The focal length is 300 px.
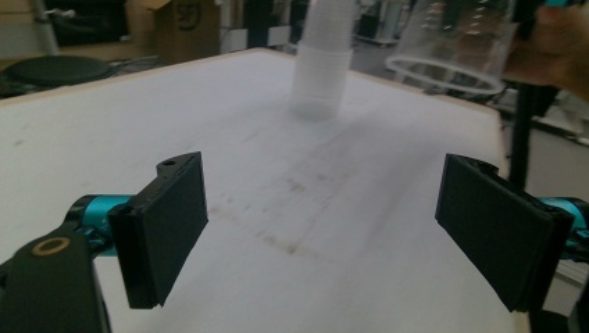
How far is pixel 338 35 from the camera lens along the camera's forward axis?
354 millimetres

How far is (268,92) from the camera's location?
483 millimetres

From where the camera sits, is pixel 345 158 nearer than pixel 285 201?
No

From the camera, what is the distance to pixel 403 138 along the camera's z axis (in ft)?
1.318

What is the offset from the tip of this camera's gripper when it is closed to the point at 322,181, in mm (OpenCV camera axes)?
(17, 6, 175)

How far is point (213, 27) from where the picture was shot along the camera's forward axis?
2.455 metres

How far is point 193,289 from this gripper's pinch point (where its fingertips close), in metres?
0.113

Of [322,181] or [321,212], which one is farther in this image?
[322,181]

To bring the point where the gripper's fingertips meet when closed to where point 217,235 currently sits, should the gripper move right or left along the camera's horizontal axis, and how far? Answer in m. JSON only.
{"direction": "left", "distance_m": 0.064}

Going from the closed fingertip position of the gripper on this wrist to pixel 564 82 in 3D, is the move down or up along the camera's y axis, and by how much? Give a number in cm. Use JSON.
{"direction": "up", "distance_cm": 8.4}

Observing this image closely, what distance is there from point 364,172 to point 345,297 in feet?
0.505

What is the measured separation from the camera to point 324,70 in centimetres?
37.0

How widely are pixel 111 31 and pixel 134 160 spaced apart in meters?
2.587

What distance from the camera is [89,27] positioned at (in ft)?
7.143

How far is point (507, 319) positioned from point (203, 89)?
0.439 m

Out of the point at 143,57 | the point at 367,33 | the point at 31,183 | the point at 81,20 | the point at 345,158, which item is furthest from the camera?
the point at 367,33

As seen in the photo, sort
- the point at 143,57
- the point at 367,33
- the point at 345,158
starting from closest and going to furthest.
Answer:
the point at 345,158, the point at 143,57, the point at 367,33

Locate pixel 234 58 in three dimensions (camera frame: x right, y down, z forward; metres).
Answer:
(-0.129, -0.229, 0.638)

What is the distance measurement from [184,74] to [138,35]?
7.789 feet

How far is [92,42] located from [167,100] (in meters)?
2.415

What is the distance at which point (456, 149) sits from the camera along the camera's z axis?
395mm

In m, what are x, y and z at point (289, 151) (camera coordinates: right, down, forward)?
(-0.005, -0.016, 0.327)

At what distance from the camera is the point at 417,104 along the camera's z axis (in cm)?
53.6

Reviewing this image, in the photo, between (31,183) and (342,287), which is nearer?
(342,287)

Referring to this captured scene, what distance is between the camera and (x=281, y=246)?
0.696 ft

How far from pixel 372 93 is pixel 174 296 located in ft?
1.607

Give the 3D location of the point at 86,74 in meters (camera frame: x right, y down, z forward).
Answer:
(-0.673, -0.300, 0.968)
